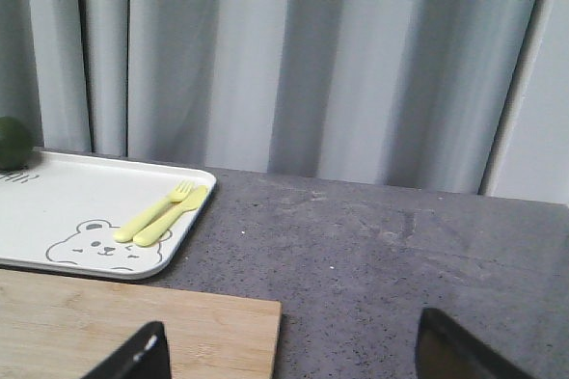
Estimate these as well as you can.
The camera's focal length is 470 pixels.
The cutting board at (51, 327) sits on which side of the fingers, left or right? left
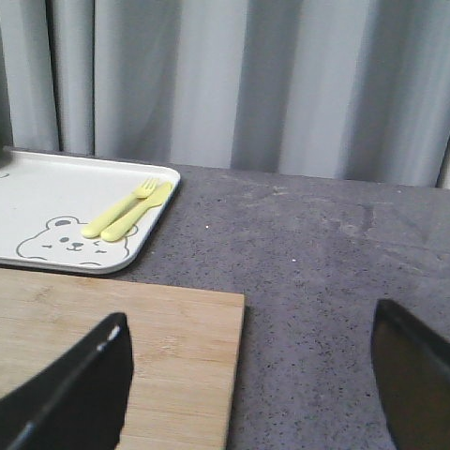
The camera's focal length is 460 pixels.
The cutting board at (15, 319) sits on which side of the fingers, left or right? left
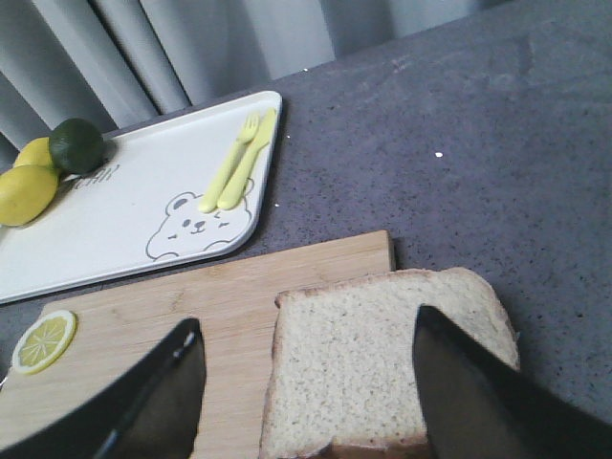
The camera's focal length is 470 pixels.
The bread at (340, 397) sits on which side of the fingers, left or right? right
